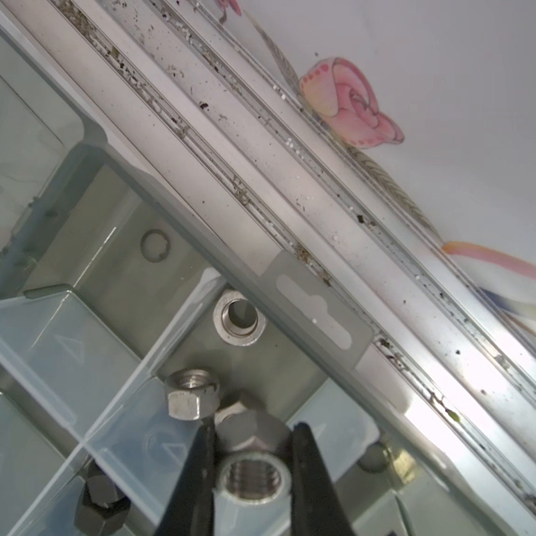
If you moved straight from the lens to each object at the same pace, which trip, to the threaded silver nut at [252, 477] or the hex nut at [192, 392], would be slower?
the hex nut
Is it untrue that the divider at [123, 402] is not left of the collared nut at [240, 321]?
yes
If you stuck a marker halfway between the threaded silver nut at [252, 477] and the divider at [123, 402], which side of the marker would the divider at [123, 402] be on, left or right?
left
Moving straight at a fixed speed, which of the domed nut at [252, 425] or the collared nut at [240, 321] would take the camera fewer seconds to touch?
the domed nut
If a robot cleared objects in order of distance from the camera, farthest first, would the threaded silver nut at [252, 477] be cleared before the collared nut at [240, 321]?
no
If y increases upward from the bottom of the image, is the y of the collared nut at [240, 321] minus the y of the domed nut at [252, 425] positive or negative?
positive
